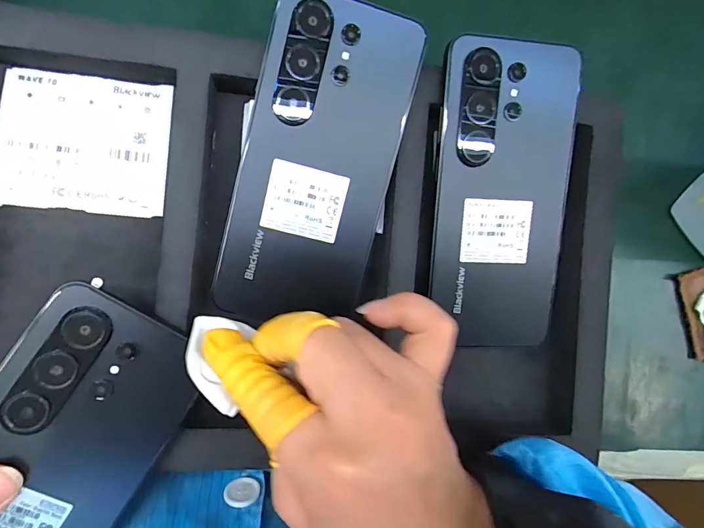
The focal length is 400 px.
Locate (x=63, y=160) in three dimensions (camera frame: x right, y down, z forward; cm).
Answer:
(-15.1, -5.5, 20.4)

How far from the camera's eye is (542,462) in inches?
7.32

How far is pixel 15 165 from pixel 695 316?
432 mm

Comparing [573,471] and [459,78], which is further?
[459,78]

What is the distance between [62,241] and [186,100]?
9.9cm

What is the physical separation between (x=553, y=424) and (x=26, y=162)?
0.33 metres

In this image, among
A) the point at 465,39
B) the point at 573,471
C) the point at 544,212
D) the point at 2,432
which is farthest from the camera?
the point at 544,212

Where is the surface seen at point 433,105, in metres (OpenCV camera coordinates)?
(0.045, -0.087, 0.222)

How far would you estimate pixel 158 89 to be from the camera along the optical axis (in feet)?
0.71

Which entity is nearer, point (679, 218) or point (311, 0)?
point (311, 0)

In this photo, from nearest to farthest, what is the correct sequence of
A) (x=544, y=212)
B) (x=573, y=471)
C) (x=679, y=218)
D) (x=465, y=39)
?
(x=573, y=471) → (x=465, y=39) → (x=544, y=212) → (x=679, y=218)

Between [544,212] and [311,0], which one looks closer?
[311,0]

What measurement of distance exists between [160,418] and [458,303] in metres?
0.17

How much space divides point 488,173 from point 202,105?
0.16m

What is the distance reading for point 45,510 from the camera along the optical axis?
0.557ft

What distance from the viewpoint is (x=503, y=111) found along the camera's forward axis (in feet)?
0.72

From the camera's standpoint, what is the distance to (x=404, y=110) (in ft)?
0.69

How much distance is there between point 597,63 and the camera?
28.2cm

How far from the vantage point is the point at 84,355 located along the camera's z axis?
0.17 metres

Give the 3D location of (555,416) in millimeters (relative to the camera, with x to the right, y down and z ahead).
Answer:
(122, 92, 248)

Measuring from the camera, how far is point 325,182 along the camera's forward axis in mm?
210

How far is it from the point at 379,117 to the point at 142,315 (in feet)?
0.50

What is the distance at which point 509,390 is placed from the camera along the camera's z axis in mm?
257
